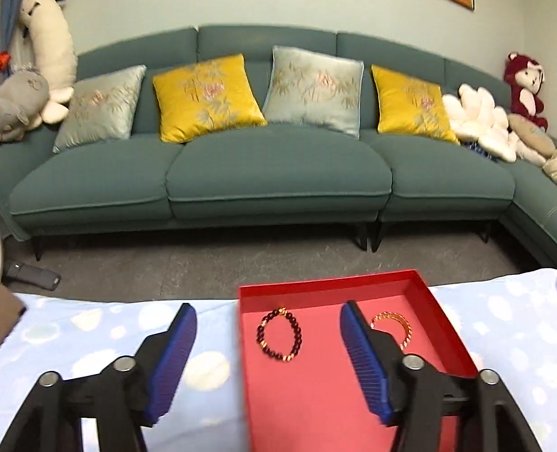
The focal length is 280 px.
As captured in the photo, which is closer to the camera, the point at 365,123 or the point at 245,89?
the point at 245,89

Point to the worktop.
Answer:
[87,341]

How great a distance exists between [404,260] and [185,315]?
1.07 m

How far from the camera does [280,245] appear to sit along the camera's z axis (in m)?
1.09

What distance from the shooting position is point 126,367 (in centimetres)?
6.6

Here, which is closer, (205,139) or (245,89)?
(205,139)

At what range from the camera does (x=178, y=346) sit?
9.0cm

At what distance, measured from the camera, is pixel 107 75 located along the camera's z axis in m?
0.99

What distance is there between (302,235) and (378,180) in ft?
1.37

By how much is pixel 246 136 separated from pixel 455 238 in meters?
1.05

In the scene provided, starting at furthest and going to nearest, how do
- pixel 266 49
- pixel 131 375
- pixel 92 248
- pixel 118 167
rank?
pixel 266 49, pixel 92 248, pixel 118 167, pixel 131 375

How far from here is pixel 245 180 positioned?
0.78 m

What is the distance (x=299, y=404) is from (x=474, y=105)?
165.5cm

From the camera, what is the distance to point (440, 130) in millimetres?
1076

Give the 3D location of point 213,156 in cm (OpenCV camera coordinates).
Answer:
(-20.3, -22.0, 84.3)

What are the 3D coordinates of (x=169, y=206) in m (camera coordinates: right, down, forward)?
(-0.328, -0.060, 0.795)

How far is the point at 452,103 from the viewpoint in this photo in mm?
1179

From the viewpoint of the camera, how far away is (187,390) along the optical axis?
0.793 ft
